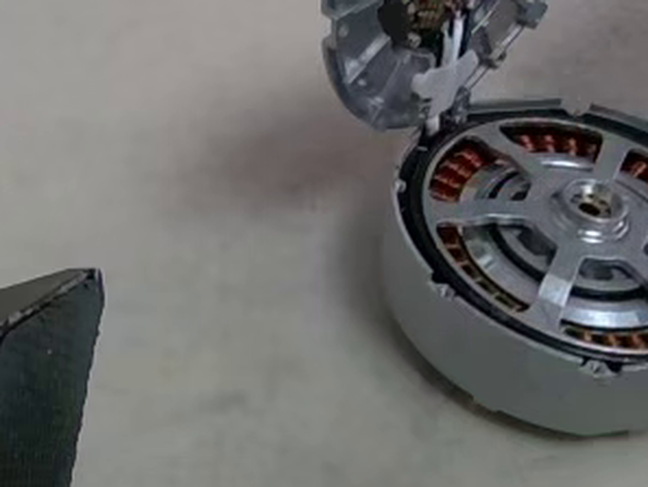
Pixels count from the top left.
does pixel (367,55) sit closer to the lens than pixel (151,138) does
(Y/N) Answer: Y
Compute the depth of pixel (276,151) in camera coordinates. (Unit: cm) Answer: 24.3
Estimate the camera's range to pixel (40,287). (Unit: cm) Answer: 9.0
